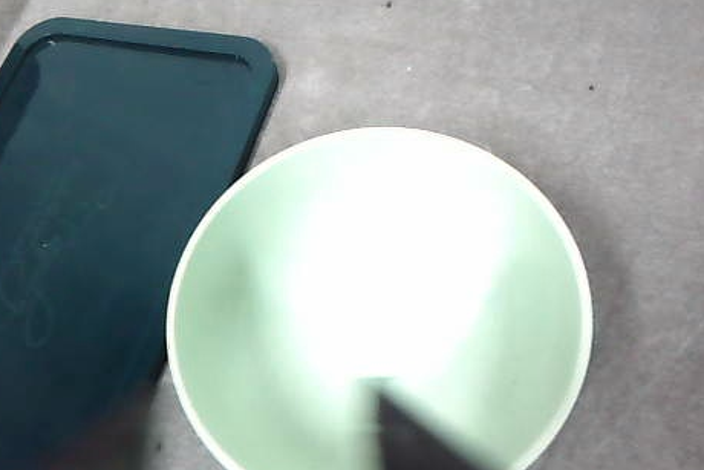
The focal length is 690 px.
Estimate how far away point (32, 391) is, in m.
0.30
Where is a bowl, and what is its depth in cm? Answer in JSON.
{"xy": [378, 314], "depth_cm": 28.4}
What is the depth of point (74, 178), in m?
0.35
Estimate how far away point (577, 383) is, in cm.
19.9
